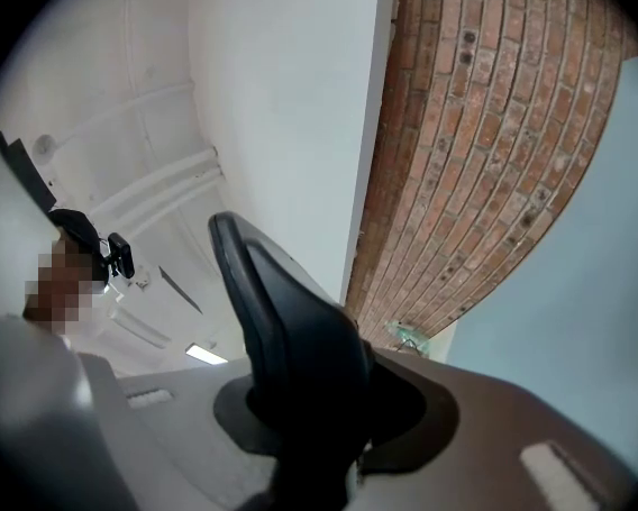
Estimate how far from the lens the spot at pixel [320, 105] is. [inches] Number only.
18.2
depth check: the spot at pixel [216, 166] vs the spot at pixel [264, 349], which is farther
spot at pixel [216, 166]
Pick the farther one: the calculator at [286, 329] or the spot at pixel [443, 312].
spot at pixel [443, 312]
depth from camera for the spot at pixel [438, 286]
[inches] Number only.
26.5
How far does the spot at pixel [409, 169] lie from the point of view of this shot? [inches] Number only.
20.3
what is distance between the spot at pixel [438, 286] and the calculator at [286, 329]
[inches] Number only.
33.0
